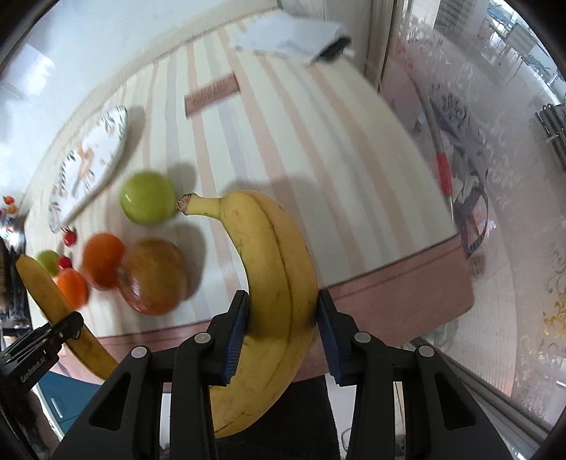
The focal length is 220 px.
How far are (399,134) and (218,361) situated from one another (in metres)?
0.22

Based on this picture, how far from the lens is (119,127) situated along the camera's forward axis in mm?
240

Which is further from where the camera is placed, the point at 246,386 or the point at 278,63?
the point at 278,63

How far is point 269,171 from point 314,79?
0.421 ft

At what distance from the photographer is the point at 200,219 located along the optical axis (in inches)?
7.63

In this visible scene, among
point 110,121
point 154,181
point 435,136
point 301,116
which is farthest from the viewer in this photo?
point 435,136

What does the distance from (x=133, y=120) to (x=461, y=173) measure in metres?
0.64

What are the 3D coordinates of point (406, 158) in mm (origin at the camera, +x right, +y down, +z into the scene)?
(114, -75, 166)

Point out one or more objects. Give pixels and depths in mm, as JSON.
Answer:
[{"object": "curved yellow banana", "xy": [272, 283], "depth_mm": 103}]

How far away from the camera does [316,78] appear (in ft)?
0.63

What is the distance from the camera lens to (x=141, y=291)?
13.8 centimetres

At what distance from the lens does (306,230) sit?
0.570 ft

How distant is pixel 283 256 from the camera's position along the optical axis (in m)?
0.11

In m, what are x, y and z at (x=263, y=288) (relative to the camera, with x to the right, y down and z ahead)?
(-0.009, 0.023, 0.104)

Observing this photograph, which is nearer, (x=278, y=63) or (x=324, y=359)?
(x=324, y=359)

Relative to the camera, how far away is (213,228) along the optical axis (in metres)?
0.19

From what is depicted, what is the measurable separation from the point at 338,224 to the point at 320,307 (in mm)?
83

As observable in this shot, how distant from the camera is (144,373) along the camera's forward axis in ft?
0.17
